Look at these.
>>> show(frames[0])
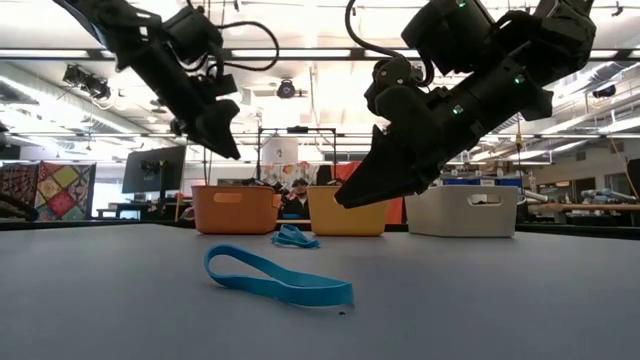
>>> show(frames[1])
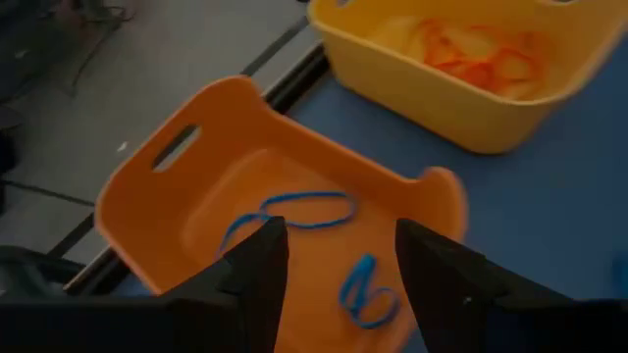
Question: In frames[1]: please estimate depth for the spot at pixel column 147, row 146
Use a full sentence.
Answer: The camera is separated from the spot at pixel column 147, row 146 by 228 mm.

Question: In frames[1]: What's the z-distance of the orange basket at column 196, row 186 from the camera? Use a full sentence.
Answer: The depth at the orange basket at column 196, row 186 is 272 mm.

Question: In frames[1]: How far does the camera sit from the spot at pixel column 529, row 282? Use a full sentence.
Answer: Relative to the camera, the spot at pixel column 529, row 282 sits at a depth of 65 mm.

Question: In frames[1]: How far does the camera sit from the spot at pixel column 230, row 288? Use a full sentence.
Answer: From where the picture was taken, the spot at pixel column 230, row 288 is about 60 mm away.

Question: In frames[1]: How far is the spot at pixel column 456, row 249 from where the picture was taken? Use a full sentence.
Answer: The spot at pixel column 456, row 249 lies at roughly 81 mm from the camera.

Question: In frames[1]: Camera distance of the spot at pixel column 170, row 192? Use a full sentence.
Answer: Judging by eye, the spot at pixel column 170, row 192 is 254 mm from the camera.

